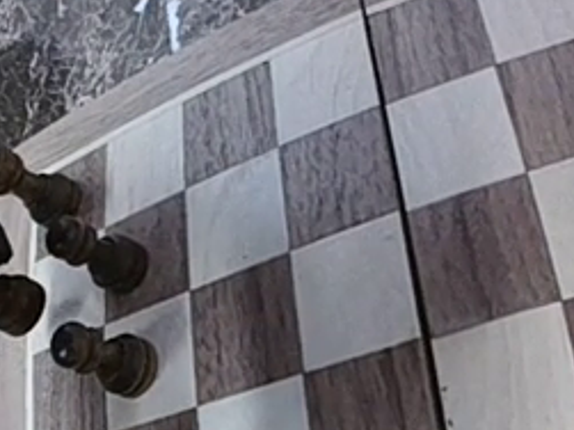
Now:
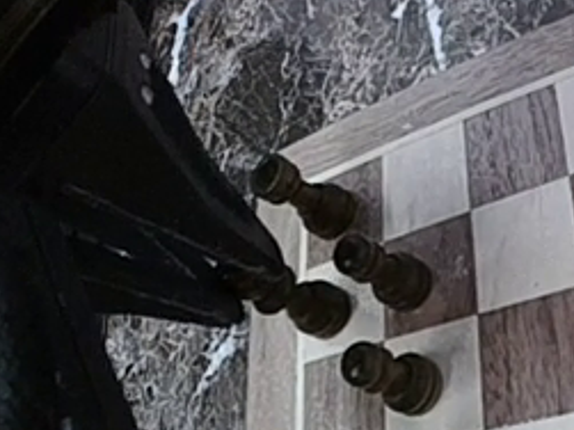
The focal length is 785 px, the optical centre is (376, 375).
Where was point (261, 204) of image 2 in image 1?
out of view
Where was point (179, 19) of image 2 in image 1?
out of view
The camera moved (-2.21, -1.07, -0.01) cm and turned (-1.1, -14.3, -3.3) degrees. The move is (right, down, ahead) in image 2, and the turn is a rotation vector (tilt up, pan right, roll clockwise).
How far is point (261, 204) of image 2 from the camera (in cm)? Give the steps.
Match in image 1: out of view, so can't triangulate
Depth ≈ 26.6 cm
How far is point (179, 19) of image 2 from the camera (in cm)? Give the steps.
Match in image 1: out of view, so can't triangulate
Depth ≈ 39.7 cm
